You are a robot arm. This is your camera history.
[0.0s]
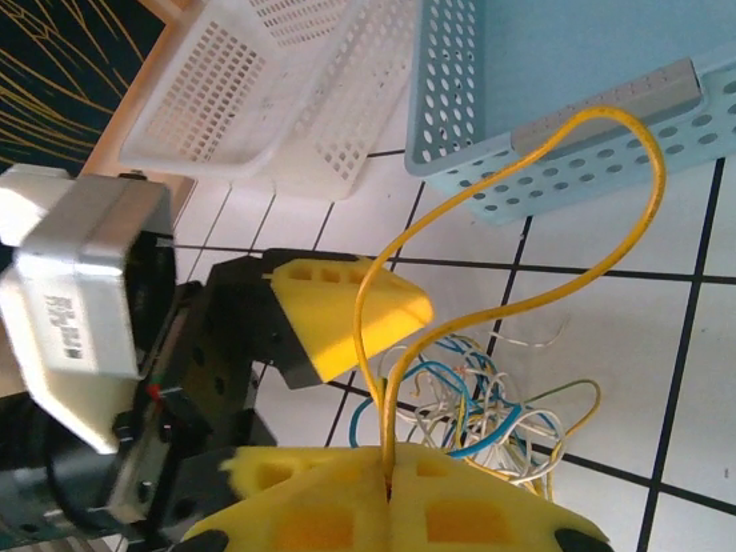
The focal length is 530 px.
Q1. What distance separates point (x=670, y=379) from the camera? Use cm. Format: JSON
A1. {"answer_cm": 24.1}

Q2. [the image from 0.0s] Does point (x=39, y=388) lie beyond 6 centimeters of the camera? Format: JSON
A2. {"answer": true}

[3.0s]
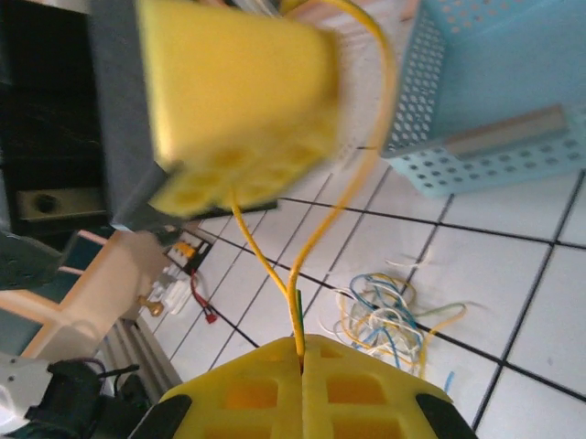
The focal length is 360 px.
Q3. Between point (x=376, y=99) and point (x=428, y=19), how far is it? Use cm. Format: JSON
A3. {"answer_cm": 11.6}

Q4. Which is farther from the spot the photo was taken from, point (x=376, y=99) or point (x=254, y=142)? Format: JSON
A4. {"answer": "point (x=376, y=99)"}

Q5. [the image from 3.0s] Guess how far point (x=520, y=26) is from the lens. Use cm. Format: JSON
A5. {"answer_cm": 42.9}

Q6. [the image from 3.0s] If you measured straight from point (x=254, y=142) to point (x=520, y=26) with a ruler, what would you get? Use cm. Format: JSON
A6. {"answer_cm": 50.2}

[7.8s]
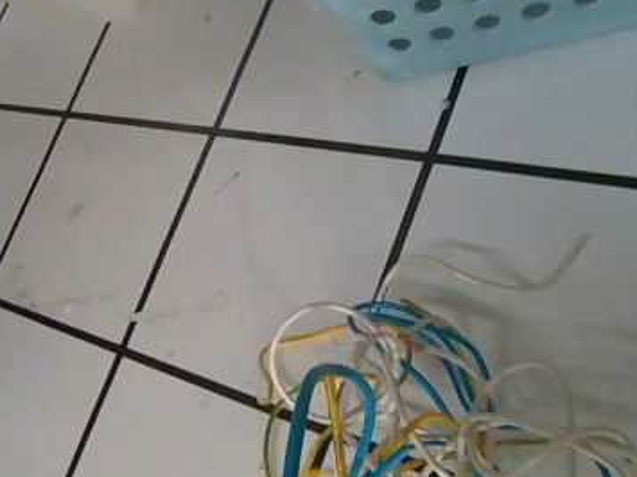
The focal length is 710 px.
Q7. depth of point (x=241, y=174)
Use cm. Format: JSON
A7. {"answer_cm": 28.8}

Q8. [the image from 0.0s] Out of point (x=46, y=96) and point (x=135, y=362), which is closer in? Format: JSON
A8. {"answer": "point (x=135, y=362)"}

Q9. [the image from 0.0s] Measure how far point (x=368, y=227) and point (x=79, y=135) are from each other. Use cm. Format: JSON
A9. {"answer_cm": 46.6}

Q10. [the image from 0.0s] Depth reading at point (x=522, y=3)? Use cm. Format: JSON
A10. {"answer_cm": 42.2}

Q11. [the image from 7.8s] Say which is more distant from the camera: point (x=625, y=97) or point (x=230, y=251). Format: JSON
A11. {"answer": "point (x=230, y=251)"}

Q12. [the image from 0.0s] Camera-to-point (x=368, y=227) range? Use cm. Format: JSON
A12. {"answer_cm": 43.0}

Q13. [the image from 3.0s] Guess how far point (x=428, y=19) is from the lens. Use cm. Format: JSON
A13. {"answer_cm": 46.4}

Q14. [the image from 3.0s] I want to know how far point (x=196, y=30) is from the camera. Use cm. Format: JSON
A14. {"answer_cm": 6.8}

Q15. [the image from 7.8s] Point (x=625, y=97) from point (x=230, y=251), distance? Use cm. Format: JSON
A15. {"answer_cm": 14.5}

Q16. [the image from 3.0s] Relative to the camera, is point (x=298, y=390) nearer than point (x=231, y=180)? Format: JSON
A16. {"answer": true}

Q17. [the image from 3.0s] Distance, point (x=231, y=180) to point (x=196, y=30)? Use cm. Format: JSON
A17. {"answer_cm": 3.6}

